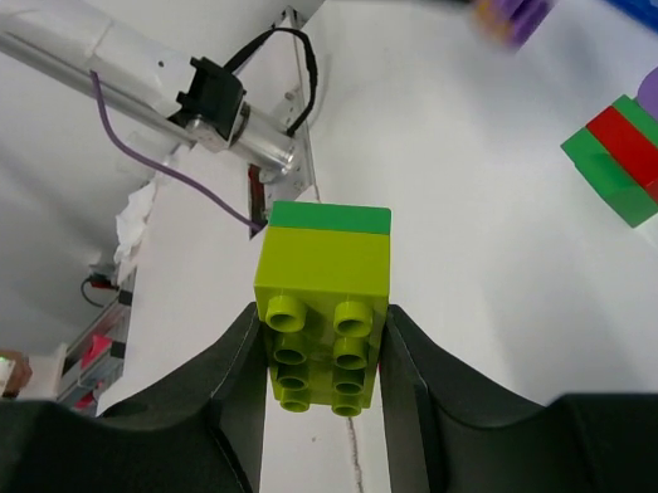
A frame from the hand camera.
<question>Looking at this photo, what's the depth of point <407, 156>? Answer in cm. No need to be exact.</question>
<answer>49 cm</answer>
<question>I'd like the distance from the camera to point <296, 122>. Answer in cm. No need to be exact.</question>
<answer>64 cm</answer>
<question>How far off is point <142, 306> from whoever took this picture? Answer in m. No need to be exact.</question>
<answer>0.88 m</answer>
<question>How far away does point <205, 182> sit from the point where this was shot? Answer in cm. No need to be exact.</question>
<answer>85 cm</answer>
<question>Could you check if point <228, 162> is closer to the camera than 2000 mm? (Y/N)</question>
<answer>Y</answer>
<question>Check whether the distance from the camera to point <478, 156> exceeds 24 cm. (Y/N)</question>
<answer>Y</answer>
